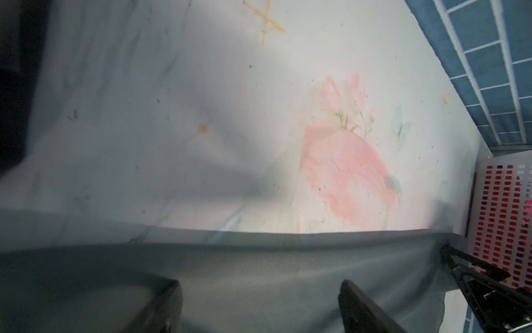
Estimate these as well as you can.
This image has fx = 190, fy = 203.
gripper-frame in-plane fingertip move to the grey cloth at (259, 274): 0.1 centimetres to the right, then 2.5 centimetres down
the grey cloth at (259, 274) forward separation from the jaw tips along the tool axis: 2.8 centimetres
